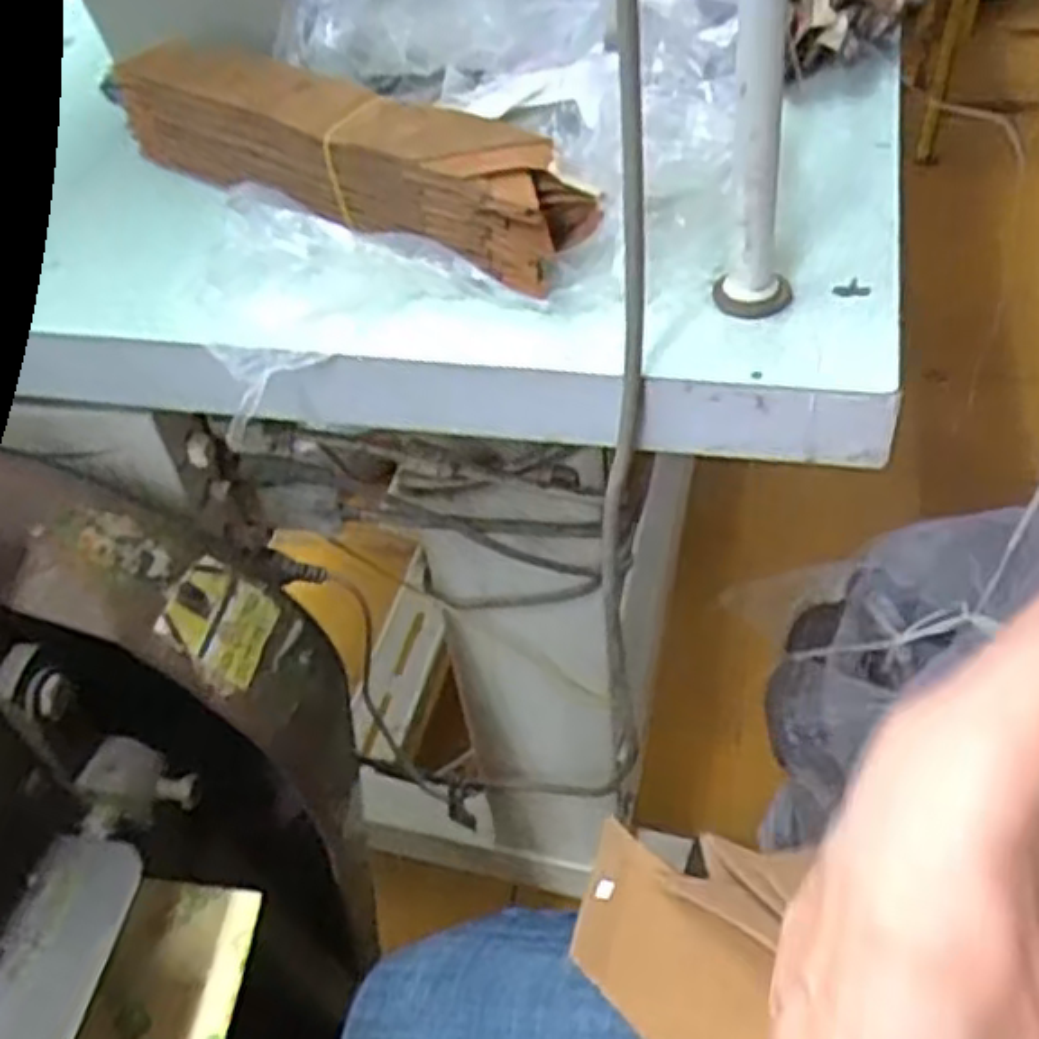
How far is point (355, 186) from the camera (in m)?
0.455
